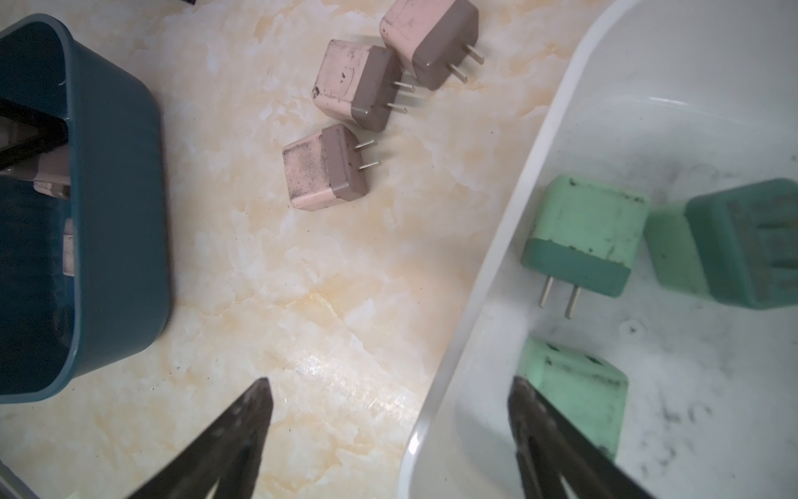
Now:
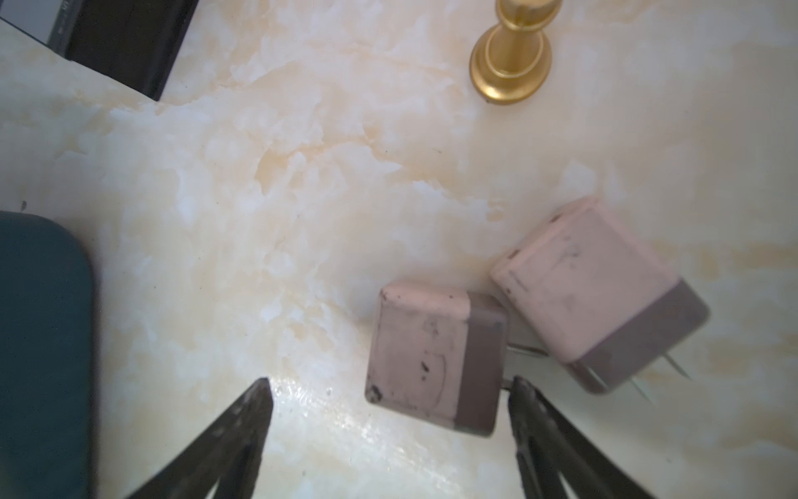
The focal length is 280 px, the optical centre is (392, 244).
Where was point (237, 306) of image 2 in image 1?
[244, 122]
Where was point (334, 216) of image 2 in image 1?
[300, 53]
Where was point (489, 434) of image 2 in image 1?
[374, 112]
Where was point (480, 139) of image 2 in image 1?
out of view
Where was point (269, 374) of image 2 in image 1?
[265, 157]
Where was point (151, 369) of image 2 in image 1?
[193, 175]
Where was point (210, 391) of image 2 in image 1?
[230, 179]
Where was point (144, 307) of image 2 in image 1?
[188, 139]
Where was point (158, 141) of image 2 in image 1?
[193, 36]
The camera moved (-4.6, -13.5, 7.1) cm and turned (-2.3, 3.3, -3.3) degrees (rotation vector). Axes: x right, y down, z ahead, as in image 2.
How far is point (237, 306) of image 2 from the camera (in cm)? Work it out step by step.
In image 1: (244, 122)
Lens distortion: small, but non-square pixels can throw off triangulation
Estimated depth ≈ 14.0 cm
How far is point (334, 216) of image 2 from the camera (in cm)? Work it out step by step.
In image 1: (300, 53)
Lens distortion: small, but non-square pixels can throw off triangulation
Estimated depth ≈ 13.1 cm
